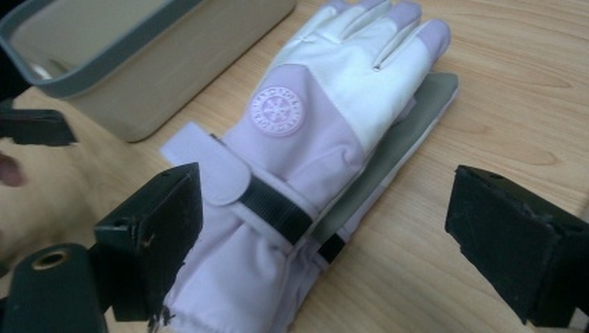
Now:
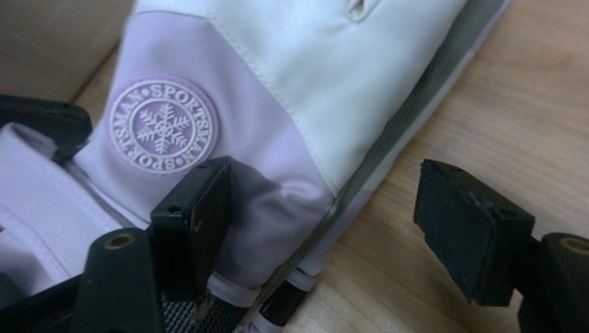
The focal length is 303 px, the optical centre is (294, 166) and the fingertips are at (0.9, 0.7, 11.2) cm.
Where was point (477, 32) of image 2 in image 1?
[439, 108]
